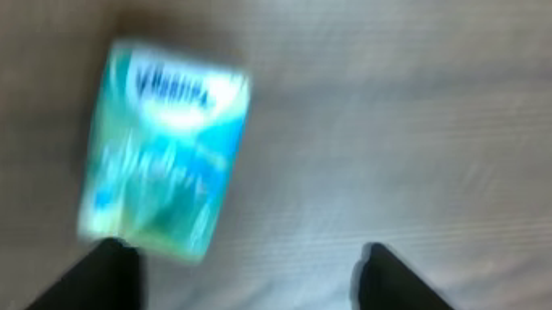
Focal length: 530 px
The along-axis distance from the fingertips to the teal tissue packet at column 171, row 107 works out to 9.4 centimeters.
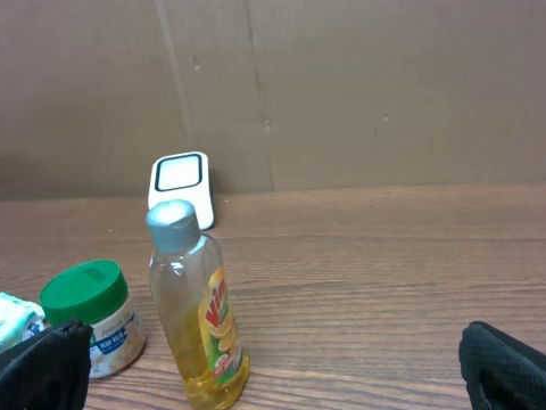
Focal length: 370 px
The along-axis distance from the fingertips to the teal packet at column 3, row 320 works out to 17.1 centimeters.
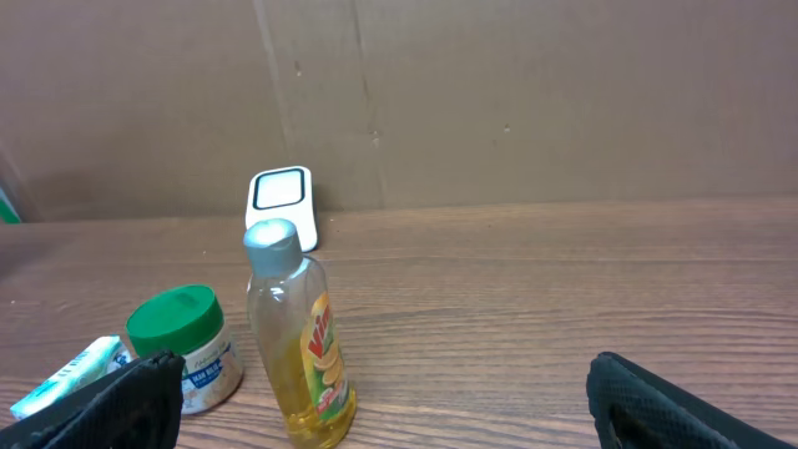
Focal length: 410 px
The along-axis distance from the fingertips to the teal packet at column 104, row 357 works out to 15.9 centimeters.
